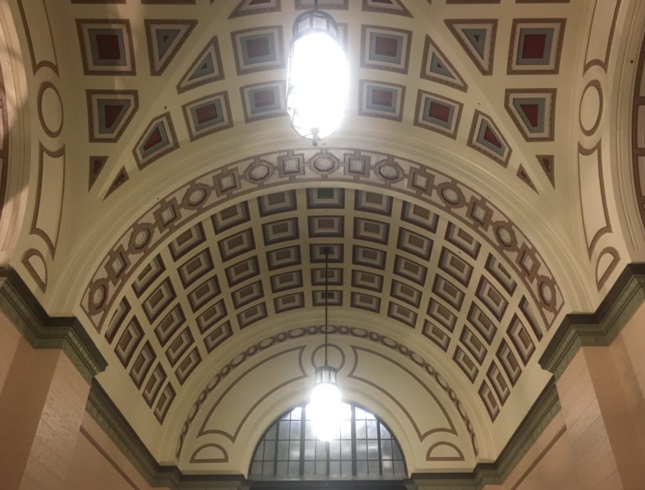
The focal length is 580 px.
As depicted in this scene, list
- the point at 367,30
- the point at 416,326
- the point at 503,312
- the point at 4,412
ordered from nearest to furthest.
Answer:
the point at 4,412 → the point at 367,30 → the point at 503,312 → the point at 416,326

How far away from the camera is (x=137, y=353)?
9.69m

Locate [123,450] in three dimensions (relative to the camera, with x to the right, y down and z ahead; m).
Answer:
(-3.26, 3.38, 9.45)

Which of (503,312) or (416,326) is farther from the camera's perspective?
(416,326)

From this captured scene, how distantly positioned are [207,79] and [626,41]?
16.2ft

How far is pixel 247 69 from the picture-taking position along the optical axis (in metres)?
7.57

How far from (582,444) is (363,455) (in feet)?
20.7

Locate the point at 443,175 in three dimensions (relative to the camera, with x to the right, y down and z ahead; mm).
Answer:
(1768, -1013, 8386)

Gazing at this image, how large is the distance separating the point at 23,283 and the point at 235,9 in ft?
13.1

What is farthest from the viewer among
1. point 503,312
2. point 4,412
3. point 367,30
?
point 503,312

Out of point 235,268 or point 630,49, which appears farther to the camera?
point 235,268

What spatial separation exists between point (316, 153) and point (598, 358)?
4702 millimetres

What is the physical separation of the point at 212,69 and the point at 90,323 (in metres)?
3.74

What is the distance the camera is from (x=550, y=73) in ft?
23.5

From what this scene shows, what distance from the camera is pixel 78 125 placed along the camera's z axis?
7360 mm

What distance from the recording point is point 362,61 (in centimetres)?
760

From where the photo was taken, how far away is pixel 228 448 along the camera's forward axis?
1197 cm

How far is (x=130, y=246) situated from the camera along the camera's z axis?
324 inches

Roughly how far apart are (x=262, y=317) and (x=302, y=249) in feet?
7.31

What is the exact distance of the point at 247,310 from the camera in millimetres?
11992

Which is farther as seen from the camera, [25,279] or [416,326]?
[416,326]

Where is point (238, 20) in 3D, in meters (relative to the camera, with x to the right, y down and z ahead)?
(-1.02, -2.74, 6.99)

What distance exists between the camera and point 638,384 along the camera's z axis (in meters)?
6.13
